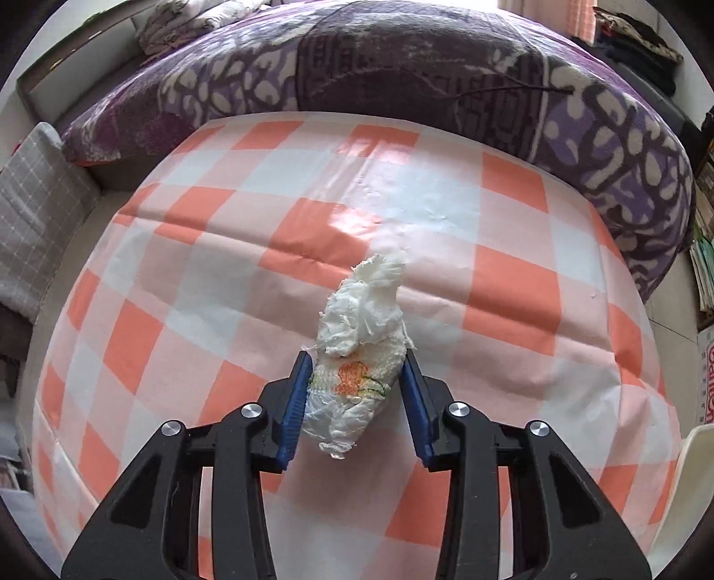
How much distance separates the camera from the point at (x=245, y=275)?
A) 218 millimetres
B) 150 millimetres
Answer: B
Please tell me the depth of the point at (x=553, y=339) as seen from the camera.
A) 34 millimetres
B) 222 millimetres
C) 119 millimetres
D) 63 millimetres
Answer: C
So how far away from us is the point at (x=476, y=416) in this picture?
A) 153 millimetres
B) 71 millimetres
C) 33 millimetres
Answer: B
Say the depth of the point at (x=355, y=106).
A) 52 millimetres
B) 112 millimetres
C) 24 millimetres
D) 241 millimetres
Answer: D
